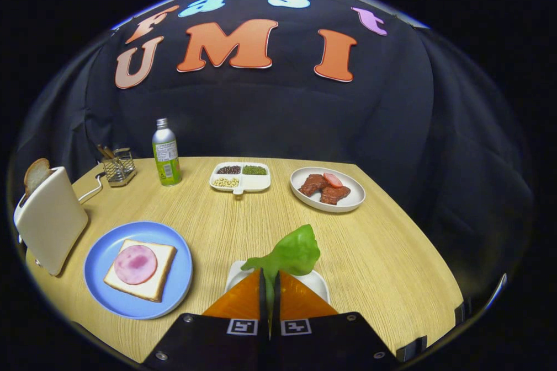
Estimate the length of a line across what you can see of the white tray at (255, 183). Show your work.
Actual size ≈ 16.6 cm
Edges: (210, 178), (270, 178)
Apparent size = 270 - 210 = 60 px
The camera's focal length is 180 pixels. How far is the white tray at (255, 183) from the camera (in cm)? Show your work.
Distance = focal length * actual size / apparent size = 180 * 16.6 / 60 = 49.8 cm
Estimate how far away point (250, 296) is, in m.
0.096
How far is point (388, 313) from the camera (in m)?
0.171
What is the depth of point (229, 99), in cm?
56.0
